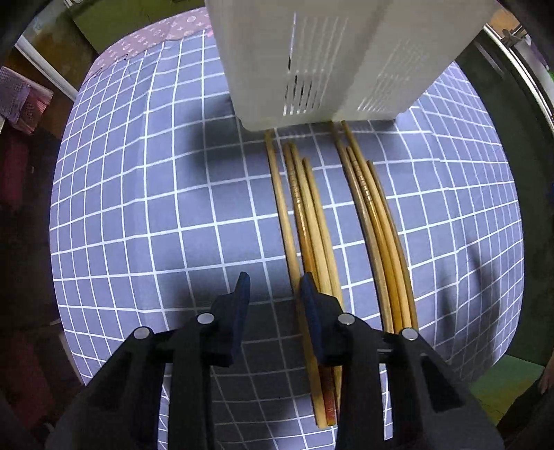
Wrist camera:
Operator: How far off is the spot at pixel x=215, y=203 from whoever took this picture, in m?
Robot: I'd estimate 0.140 meters.
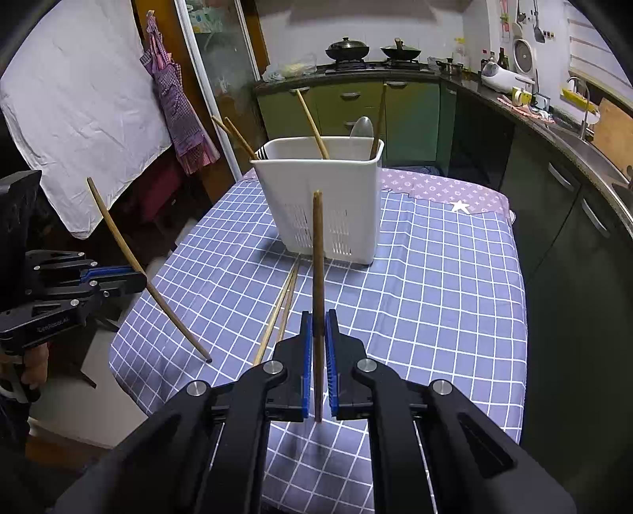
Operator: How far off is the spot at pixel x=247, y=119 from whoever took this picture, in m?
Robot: I'd estimate 1.405 meters.
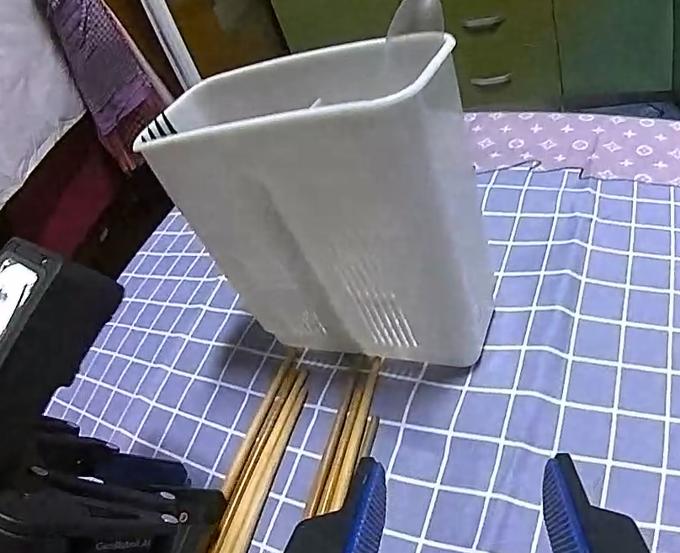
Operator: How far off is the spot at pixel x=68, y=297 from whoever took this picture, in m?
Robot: I'd estimate 0.158 meters.
